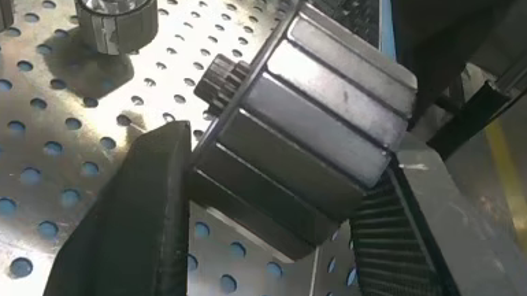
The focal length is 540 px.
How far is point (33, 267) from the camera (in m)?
0.152
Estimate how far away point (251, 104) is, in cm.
7.7
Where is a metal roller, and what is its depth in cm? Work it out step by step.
Pixel: (117, 7)
Endpoints: (78, 17), (157, 7)
Span in the image = sqrt((157 - 78)^2 + (17 - 7)^2) = 80 px
Physical span ≈ 3.3 cm
Depth = focal length * physical span / span in the image = 540 * 3.3 / 80 = 22.3 cm
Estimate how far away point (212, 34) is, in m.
0.279
